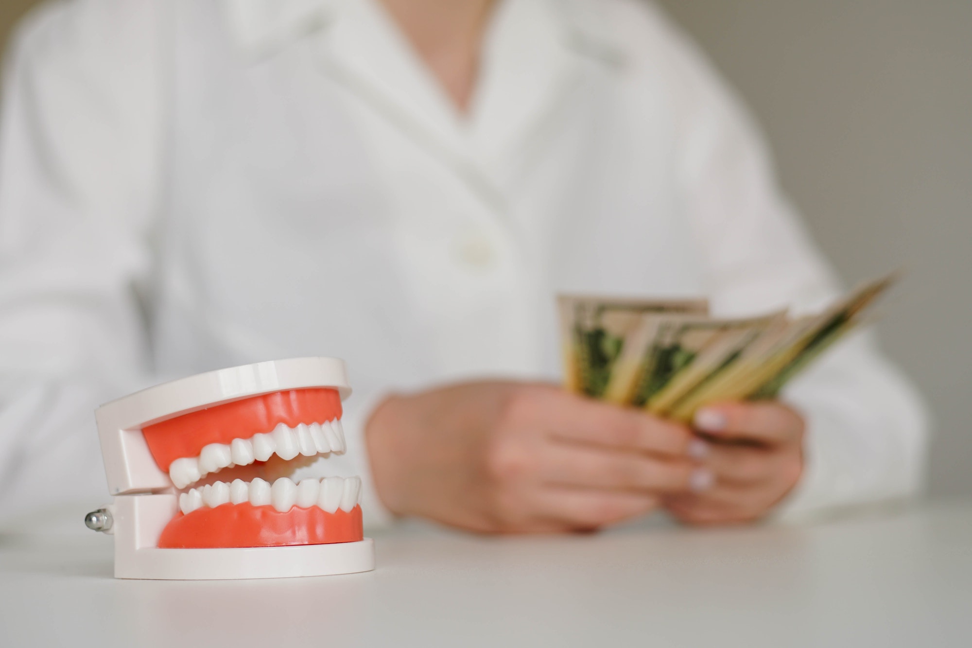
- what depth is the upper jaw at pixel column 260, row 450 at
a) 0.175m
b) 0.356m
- b)
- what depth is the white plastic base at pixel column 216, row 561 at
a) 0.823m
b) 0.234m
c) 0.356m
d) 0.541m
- c)
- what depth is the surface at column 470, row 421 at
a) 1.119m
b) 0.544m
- b)
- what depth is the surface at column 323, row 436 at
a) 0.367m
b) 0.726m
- a)
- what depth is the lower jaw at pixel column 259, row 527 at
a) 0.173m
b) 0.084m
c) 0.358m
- c)
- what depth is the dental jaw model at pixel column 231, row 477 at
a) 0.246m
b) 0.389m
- b)
